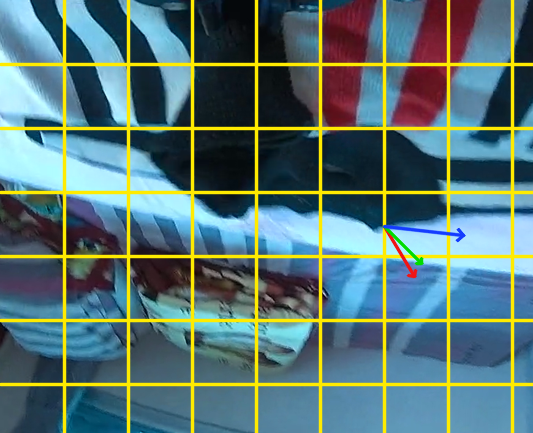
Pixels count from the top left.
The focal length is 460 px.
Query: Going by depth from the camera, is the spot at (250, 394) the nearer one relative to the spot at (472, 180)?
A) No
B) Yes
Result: A
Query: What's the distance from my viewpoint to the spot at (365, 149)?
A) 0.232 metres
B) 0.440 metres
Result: A
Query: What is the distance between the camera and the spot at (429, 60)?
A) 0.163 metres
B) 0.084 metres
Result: A
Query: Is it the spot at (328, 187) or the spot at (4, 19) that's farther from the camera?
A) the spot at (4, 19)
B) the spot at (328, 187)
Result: B
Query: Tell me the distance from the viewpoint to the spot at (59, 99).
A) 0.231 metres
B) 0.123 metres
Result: A
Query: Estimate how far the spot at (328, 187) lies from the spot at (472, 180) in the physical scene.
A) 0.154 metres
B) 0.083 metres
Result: B
